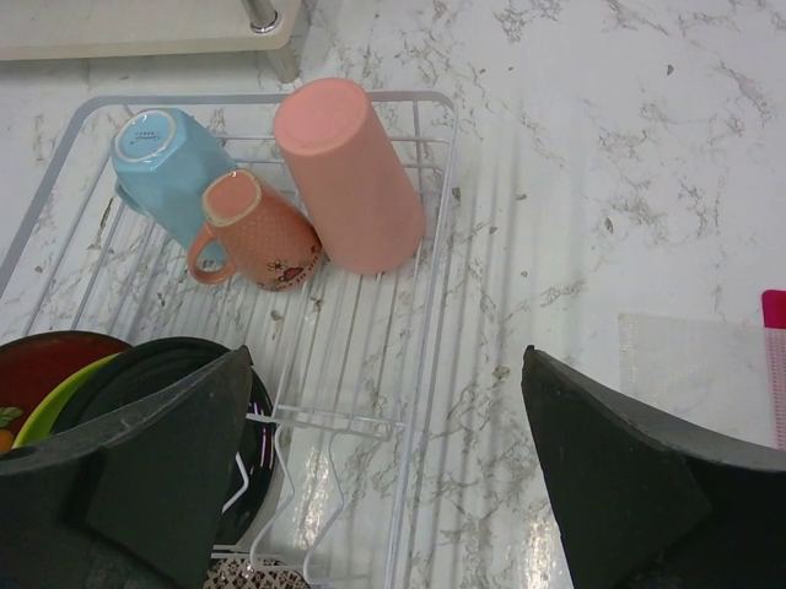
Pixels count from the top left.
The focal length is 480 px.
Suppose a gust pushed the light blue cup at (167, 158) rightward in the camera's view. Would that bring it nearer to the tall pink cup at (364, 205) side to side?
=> yes
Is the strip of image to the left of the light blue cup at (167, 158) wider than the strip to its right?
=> no
